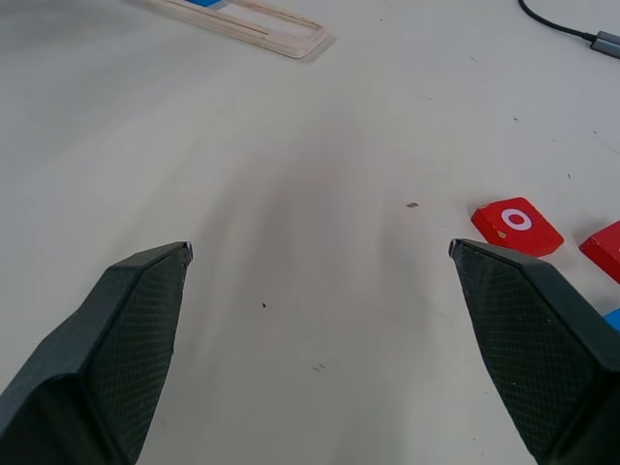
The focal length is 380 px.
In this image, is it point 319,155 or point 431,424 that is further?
point 319,155

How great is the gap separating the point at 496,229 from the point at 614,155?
0.133 meters

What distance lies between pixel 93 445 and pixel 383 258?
13.7cm

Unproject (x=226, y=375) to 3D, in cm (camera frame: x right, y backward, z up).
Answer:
(-2.7, -13.0, -4.9)

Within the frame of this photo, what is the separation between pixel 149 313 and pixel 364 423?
0.086 meters

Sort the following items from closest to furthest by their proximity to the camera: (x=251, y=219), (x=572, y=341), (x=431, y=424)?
(x=572, y=341) < (x=431, y=424) < (x=251, y=219)

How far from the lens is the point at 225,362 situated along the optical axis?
0.134 metres

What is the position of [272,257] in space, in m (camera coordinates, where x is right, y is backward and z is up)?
(-0.014, -0.170, -0.011)

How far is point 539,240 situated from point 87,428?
19.4 centimetres

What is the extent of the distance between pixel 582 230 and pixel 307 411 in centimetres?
17.3

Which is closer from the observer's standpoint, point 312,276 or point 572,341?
point 572,341

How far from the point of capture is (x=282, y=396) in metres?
0.129

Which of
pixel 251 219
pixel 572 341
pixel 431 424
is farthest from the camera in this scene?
pixel 251 219

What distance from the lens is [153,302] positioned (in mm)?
78

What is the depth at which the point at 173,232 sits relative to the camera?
6.72 inches

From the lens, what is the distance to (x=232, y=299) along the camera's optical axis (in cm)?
15.3

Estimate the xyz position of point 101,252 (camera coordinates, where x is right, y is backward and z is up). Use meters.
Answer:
(-0.086, -0.161, -0.009)

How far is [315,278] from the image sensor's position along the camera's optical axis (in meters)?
0.166

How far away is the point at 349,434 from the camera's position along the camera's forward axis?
0.123m

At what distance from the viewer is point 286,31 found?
1.026ft

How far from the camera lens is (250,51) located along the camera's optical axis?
287 millimetres

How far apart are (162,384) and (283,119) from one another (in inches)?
7.15
